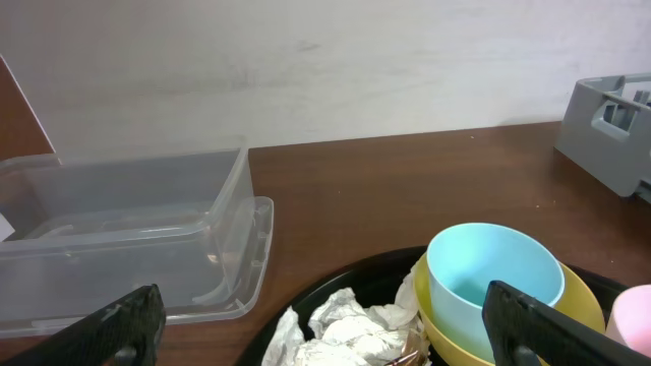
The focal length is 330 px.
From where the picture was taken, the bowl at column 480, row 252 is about 27.0 cm away.
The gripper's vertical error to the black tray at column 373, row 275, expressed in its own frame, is 14.5 cm down.
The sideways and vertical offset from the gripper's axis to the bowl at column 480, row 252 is 12.7 cm right and 9.8 cm down.
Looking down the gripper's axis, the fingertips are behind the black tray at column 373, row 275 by 17.5 cm.
